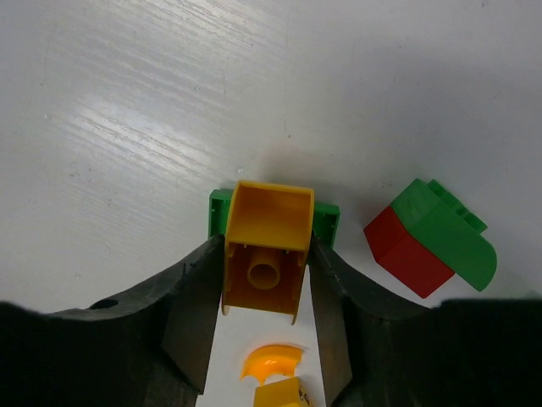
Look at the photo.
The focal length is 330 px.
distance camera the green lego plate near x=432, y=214 About 14.0 cm from the camera.
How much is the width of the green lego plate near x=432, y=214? 2.5 cm or so.
